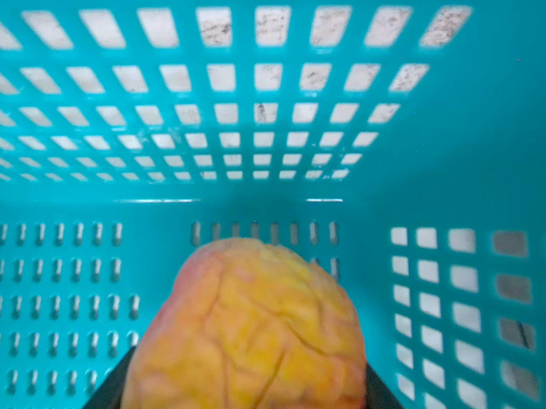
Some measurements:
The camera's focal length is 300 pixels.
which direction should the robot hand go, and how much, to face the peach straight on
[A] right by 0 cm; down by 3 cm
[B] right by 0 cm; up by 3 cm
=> B
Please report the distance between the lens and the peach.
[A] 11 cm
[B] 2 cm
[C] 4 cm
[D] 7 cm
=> D
